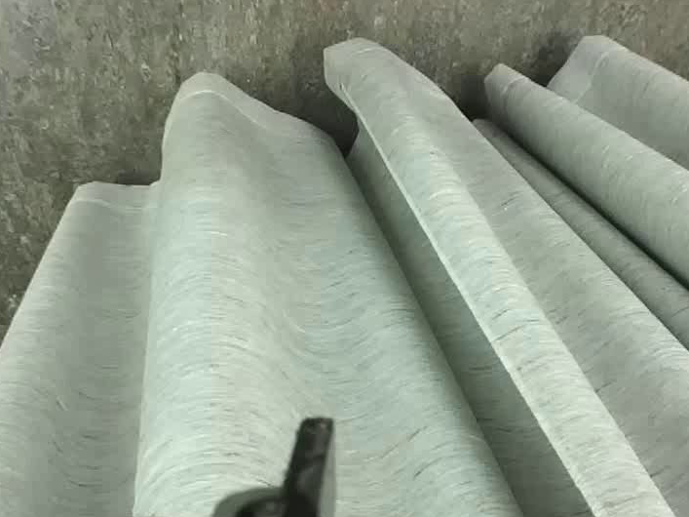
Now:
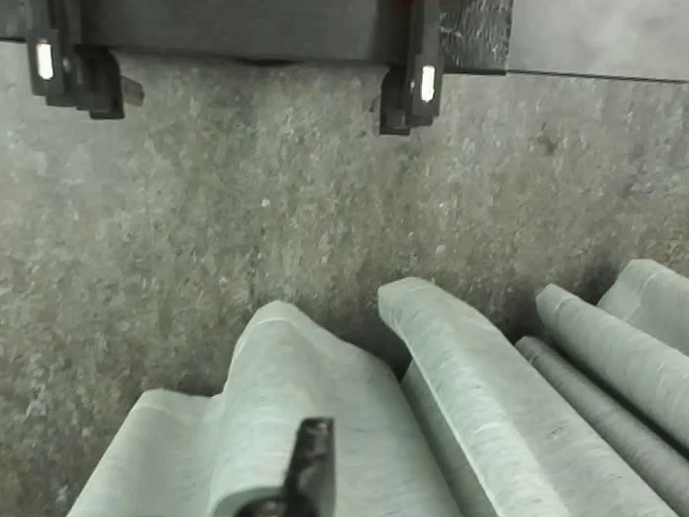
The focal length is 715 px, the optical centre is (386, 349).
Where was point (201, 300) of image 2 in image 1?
[123, 91]
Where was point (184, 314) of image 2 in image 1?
[107, 108]
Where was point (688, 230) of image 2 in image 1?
out of view
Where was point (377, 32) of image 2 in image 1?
out of view
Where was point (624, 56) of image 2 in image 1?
out of view
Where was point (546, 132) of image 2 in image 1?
out of view
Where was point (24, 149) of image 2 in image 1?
out of view
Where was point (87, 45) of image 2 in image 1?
out of view
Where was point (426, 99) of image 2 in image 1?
out of view
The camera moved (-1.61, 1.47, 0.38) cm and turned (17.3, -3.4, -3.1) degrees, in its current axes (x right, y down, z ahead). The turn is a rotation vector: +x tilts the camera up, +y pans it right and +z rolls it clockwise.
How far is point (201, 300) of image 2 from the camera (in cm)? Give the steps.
Same point in image 1: (123, 91)
Lens distortion: small
Corrected for the turn = (123, 91) rotated by (-17.3, 3.4, 3.1) degrees = (192, 308)
Disparity in x = 192 - 201 = -9 px, too small to triangulate
Estimated depth ≈ 125.2 cm
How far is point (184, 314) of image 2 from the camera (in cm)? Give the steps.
Same point in image 1: (107, 108)
Lens distortion: small
Corrected for the turn = (107, 108) rotated by (-17.3, 3.4, 3.1) degrees = (175, 322)
Disparity in x = 175 - 184 = -9 px, too small to triangulate
Estimated depth ≈ 125.3 cm
